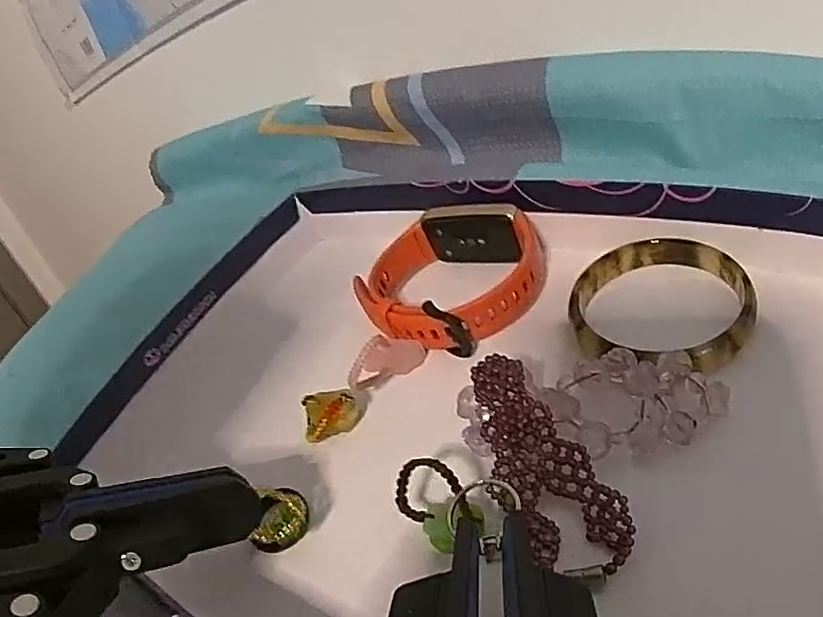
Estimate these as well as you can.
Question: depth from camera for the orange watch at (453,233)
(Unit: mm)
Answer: approximately 223 mm

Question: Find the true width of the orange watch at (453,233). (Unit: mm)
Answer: approximately 65 mm

